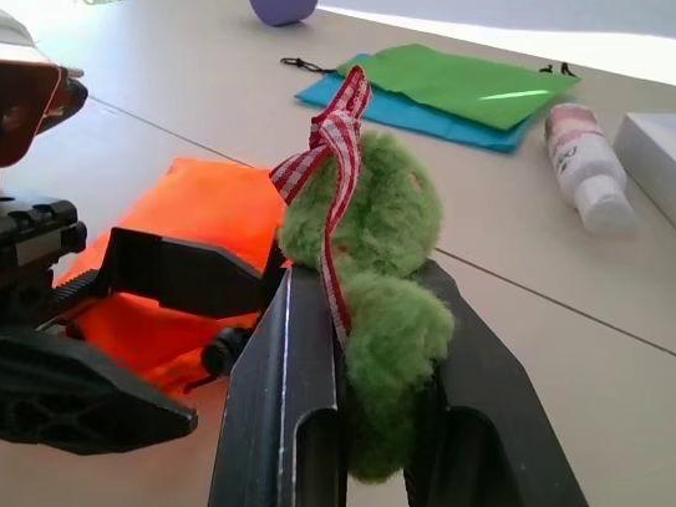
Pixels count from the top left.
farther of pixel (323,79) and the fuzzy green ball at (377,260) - Pixel (323,79).
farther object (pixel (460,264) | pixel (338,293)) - Pixel (460,264).
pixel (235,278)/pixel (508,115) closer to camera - Pixel (235,278).
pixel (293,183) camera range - 8.7cm.
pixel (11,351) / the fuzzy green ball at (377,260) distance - 9.7cm.
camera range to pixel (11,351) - 11.7cm.
